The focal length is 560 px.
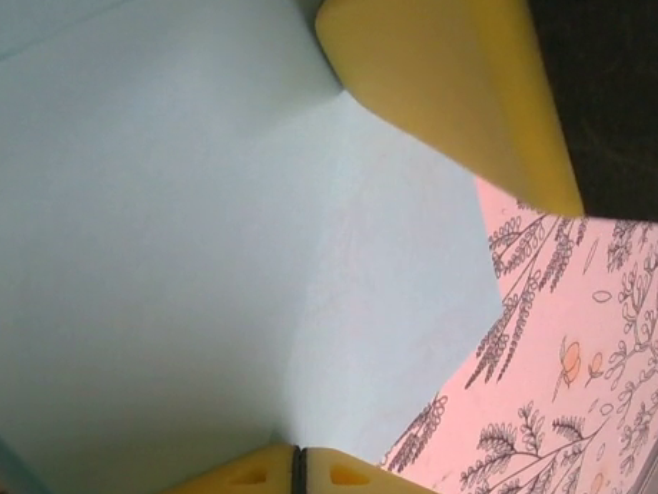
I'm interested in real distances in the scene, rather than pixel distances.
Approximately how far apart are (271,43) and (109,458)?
59 millimetres

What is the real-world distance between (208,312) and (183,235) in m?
0.01

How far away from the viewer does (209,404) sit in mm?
79

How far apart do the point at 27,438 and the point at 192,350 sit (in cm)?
2.3

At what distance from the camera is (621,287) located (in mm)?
182

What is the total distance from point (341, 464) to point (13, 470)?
0.144ft

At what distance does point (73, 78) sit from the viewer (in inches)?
2.34

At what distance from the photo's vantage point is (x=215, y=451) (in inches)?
3.20

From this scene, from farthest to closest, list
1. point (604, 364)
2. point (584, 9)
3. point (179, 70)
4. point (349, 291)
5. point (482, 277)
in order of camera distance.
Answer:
1. point (604, 364)
2. point (482, 277)
3. point (349, 291)
4. point (179, 70)
5. point (584, 9)

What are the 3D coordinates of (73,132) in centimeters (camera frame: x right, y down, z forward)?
(-2.8, -1.3, 6.0)

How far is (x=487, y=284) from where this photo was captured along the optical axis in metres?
0.13

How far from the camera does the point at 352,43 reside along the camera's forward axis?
0.238 feet

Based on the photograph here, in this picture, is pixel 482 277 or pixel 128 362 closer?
pixel 128 362

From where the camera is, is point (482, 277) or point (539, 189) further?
point (482, 277)

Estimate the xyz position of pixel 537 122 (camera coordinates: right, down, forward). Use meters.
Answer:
(0.020, -0.012, 0.056)

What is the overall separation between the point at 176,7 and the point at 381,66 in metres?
0.03

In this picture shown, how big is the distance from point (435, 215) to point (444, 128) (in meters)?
0.04

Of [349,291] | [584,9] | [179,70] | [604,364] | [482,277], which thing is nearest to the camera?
[584,9]

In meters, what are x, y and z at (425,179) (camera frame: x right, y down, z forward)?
(0.018, -0.012, 0.105)

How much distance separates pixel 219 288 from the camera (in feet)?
0.25

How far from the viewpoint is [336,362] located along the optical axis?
96 millimetres

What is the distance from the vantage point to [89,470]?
68mm

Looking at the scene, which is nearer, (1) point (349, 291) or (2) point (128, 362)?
(2) point (128, 362)
